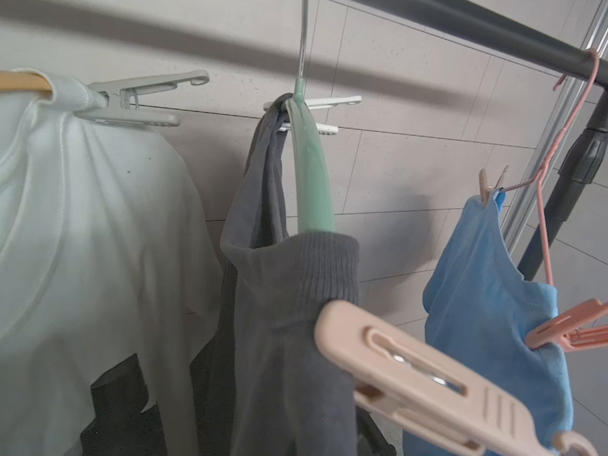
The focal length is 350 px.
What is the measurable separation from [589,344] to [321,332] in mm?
256

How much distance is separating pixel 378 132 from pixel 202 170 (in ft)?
0.80

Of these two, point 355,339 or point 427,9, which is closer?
point 355,339

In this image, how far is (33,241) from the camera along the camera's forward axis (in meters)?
0.22

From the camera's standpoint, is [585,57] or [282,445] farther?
[585,57]

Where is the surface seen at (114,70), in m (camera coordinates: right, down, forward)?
(-0.170, -0.132, 0.337)

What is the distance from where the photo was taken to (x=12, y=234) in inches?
8.10

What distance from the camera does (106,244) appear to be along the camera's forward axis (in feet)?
0.85

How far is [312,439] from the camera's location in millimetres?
70

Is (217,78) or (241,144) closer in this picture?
(217,78)

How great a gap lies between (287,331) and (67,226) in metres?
0.21

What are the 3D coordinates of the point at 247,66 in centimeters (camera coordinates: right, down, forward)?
(-5.8, -15.7, 38.2)

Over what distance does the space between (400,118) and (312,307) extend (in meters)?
0.47

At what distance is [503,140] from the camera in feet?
2.08

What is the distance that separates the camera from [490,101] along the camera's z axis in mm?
572

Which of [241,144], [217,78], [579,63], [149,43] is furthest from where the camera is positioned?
[241,144]

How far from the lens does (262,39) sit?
1.242 feet

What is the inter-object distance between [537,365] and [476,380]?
221 millimetres

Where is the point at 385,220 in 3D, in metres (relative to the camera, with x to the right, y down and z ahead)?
(0.137, -0.010, 0.575)

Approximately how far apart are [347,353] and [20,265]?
21.9cm

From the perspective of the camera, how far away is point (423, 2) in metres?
0.21

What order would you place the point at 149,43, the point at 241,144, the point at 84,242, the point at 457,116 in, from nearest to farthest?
the point at 84,242
the point at 149,43
the point at 241,144
the point at 457,116

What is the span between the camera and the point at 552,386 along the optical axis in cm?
23.0
